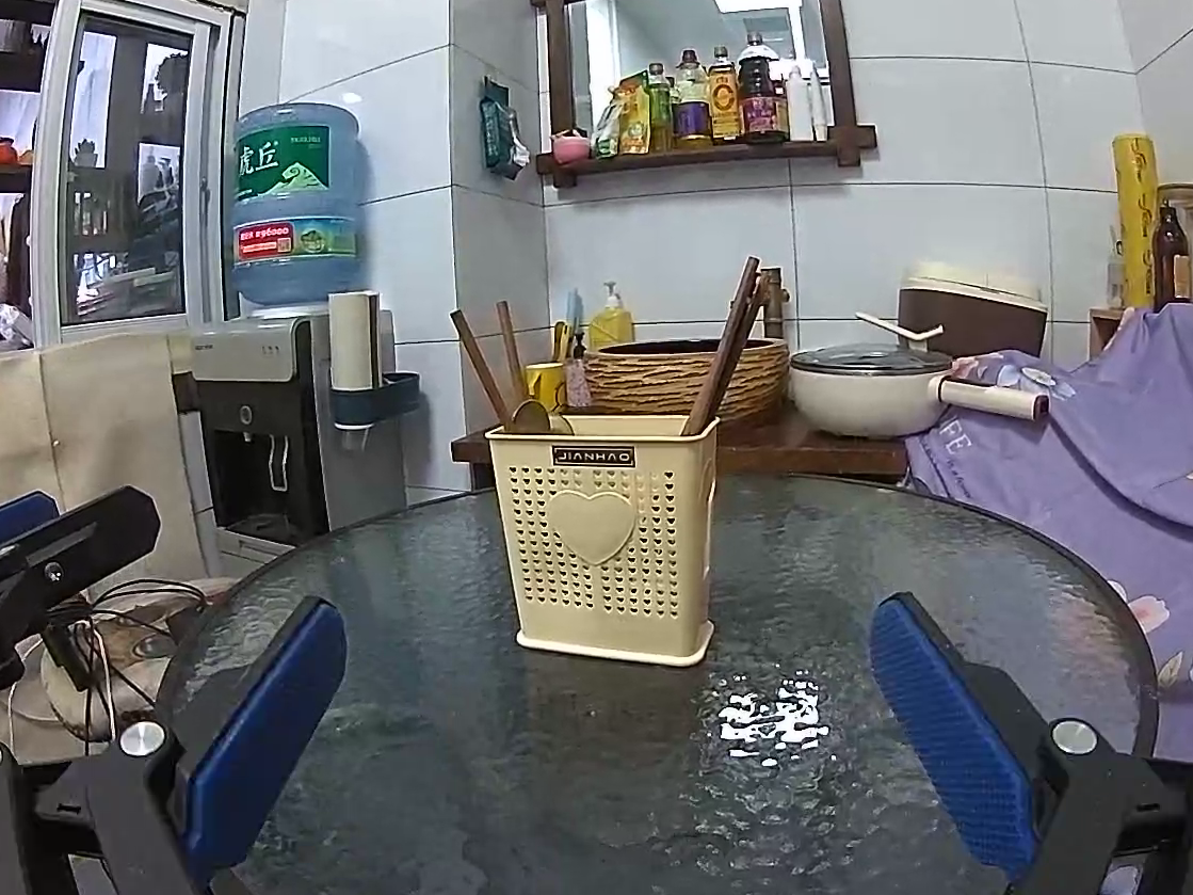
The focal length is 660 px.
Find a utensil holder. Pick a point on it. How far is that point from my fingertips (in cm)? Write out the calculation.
Where the fingertips would meet: pixel (610, 590), depth ~ 12.9 cm
Utensil holder: pixel (608, 511), depth ~ 40.5 cm
Ahead = object depth - fingertip depth = 40.5 - 12.9 = 27.6 cm
Right of the fingertips ~ 0.1 cm
Down from the fingertips ~ 2.7 cm
Straight-line distance = sqrt(ahead**2 + right**2 + down**2) = sqrt(27.6**2 + 0.1**2 + 2.7**2) = 27.7 cm
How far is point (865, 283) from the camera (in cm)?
134.3
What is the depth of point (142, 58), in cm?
100.0
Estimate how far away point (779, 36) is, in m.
1.311
